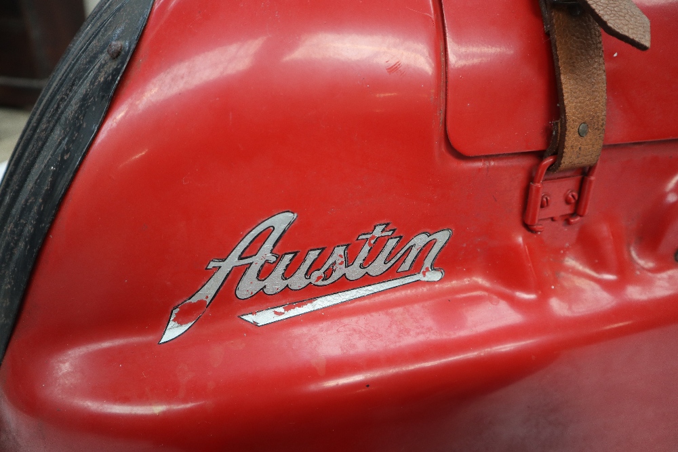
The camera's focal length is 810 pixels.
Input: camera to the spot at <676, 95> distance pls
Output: 38.4cm
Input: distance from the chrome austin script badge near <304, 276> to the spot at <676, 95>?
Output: 19.7cm
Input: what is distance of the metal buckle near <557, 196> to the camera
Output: 38.8cm
